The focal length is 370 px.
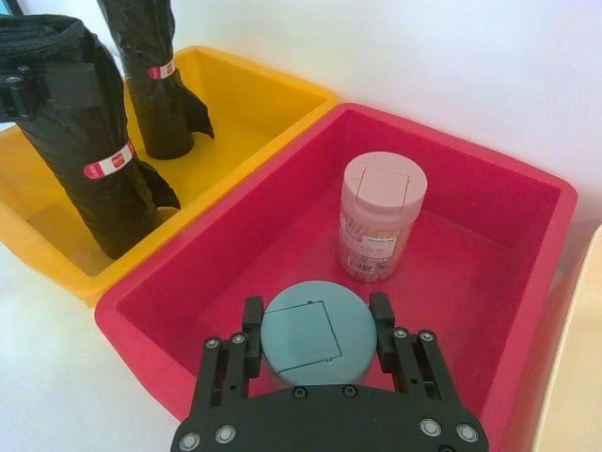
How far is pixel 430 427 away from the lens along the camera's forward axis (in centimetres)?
9.4

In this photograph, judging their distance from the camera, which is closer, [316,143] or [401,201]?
[401,201]

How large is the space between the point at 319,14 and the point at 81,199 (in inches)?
8.83

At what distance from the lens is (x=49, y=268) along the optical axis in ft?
0.631

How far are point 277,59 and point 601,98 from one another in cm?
25.1

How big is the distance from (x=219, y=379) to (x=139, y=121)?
274 mm

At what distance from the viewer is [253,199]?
23.8 cm

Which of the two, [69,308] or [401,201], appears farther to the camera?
[69,308]

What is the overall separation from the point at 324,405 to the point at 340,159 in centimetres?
24.9

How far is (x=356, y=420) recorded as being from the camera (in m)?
0.093

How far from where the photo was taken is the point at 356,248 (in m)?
0.241

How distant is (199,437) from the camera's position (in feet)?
0.302

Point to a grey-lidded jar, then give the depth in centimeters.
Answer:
(319, 333), 13.9 centimeters

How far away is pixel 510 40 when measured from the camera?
0.734 feet

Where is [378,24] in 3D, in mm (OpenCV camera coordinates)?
(58, -148, 268)

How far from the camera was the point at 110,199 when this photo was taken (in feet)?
0.743

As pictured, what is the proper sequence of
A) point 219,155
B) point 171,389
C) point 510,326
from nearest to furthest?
point 171,389, point 510,326, point 219,155

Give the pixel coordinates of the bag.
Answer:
(80,141)

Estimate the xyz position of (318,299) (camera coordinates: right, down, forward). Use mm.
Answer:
(8, 29, 147)
